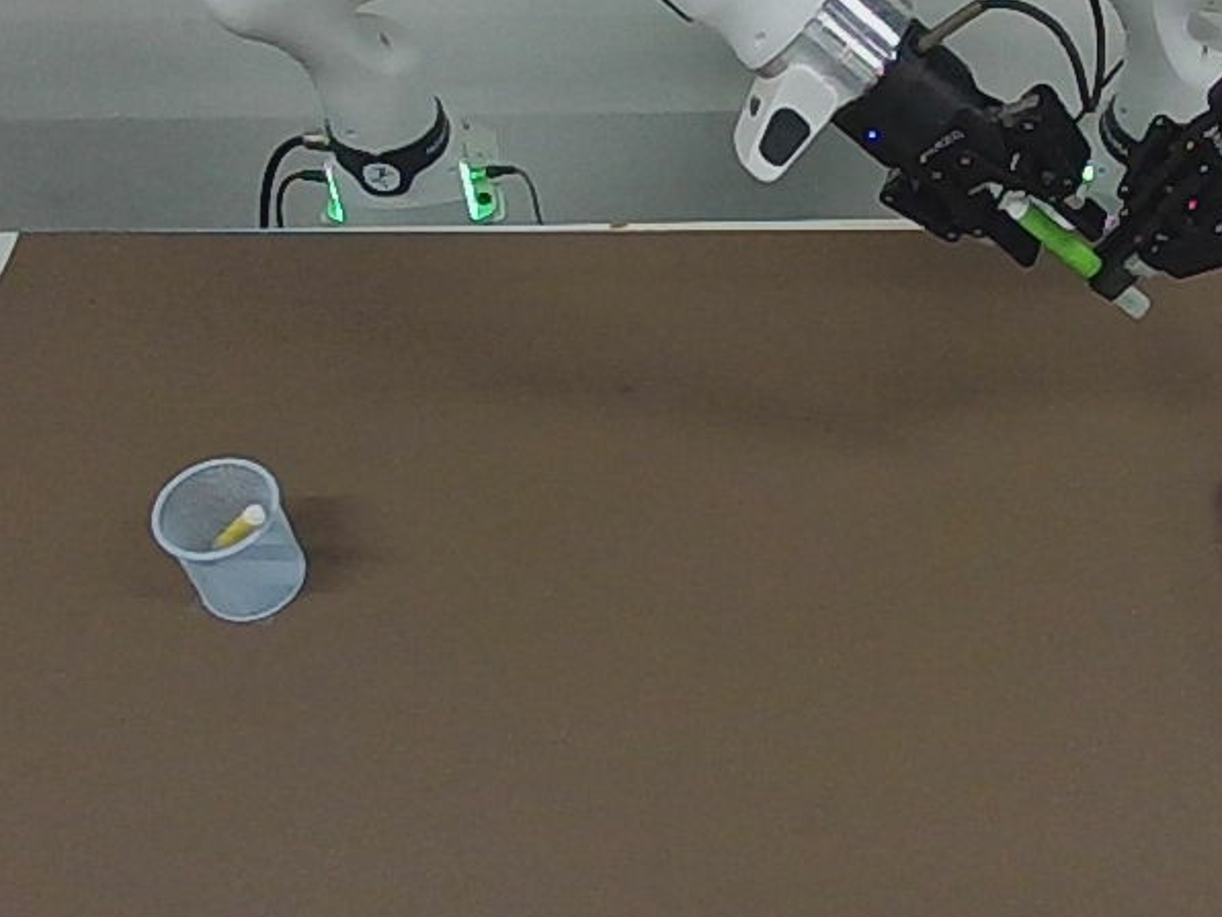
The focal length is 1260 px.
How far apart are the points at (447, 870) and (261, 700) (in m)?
0.20
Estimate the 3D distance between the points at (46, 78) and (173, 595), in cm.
120.1
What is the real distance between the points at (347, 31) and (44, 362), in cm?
40.3
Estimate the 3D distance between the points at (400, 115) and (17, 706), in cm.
64.1
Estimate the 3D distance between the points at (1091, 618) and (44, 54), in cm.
165.5
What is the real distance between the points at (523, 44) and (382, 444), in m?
0.92
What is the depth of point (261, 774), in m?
0.91
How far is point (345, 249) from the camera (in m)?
1.21
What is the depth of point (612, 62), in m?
1.82
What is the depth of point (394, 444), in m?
1.08
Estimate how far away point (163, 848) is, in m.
0.88
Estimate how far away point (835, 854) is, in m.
0.89
